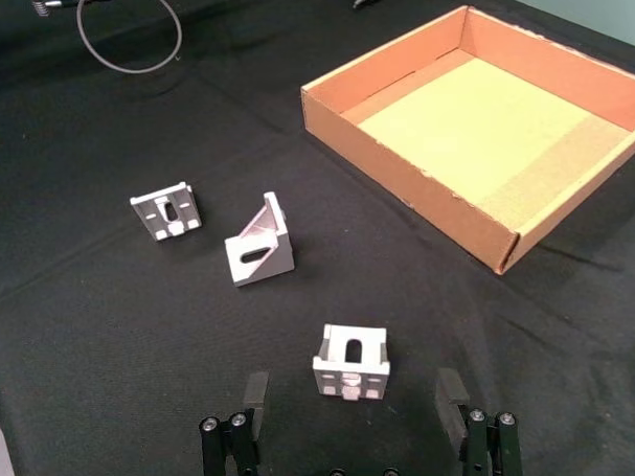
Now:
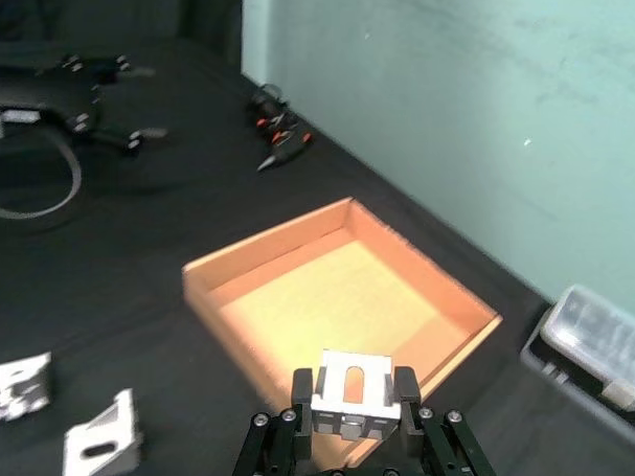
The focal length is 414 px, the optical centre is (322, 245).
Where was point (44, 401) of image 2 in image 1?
[197, 222]
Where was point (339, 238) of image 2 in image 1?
[457, 58]
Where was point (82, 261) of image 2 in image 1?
[200, 112]
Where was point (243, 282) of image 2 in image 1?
[361, 109]
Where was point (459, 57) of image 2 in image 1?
out of view
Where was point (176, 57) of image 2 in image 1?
out of view
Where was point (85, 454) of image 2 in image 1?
[243, 259]
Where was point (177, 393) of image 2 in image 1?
[317, 208]
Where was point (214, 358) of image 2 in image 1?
[347, 176]
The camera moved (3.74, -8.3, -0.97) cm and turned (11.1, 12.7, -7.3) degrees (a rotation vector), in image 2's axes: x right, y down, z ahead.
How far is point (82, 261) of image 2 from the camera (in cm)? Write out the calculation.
Match in image 1: (200, 112)
Lens distortion: small
Without the rotation = (200, 112) rotated by (-11.1, -12.7, 7.3) degrees = (115, 168)
Parallax in y = 168 - 261 = -93 px
Pixels from centre = 168 - 245 = -77 px
Depth = (focal length * move down - pixels from centre * move ahead) / parallax = (414 * (-8.3) - (-77) * (-0.97)) / (-93) = (-3436.2 - 74.69) / (-93) = -3510.89 / (-93) = 37.8 cm
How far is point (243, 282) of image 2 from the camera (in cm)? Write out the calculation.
Match in image 1: (361, 109)
Lens distortion: small
Without the rotation = (361, 109) rotated by (-11.1, -12.7, 7.3) degrees = (280, 194)
Parallax in y = 194 - 282 = -88 px
Pixels from centre = 194 - 245 = -51 px
Depth = (focal length * move down - pixels from centre * move ahead) / parallax = (414 * (-8.3) - (-51) * (-0.97)) / (-88) = (-3436.2 - 49.47) / (-88) = -3485.67 / (-88) = 39.6 cm
